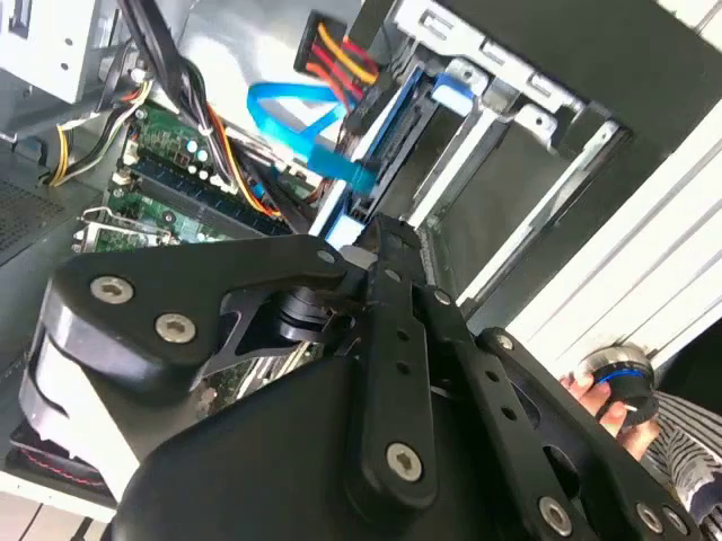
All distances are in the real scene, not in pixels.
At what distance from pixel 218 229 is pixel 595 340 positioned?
0.37 m

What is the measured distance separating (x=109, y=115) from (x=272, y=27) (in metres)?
0.14

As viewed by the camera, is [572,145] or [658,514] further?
[572,145]

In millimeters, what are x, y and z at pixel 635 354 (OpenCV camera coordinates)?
(273, 86, 437)

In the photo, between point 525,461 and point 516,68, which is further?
point 516,68

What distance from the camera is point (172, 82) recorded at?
23.9cm

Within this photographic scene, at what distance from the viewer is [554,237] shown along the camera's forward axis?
192 millimetres

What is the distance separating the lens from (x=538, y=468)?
77 mm

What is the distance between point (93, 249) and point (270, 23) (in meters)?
0.23

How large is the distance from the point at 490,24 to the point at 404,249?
0.08 meters

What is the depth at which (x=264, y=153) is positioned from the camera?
297 mm

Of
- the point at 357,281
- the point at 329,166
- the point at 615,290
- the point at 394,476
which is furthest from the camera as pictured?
the point at 615,290

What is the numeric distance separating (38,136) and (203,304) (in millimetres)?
369

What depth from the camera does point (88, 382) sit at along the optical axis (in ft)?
0.22

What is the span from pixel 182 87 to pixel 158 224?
15.2 cm

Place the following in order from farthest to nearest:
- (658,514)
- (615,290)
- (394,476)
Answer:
(615,290) → (658,514) → (394,476)

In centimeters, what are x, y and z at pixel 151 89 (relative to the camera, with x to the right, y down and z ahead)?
(-15.2, -13.0, 32.4)

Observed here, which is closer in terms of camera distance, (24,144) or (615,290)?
(24,144)

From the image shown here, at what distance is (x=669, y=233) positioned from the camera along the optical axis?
1.236ft

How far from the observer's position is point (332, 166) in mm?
159

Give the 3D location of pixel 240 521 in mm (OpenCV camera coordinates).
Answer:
(-15, 32, 56)

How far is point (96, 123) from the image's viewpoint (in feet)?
1.12

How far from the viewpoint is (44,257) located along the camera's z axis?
1.060 feet
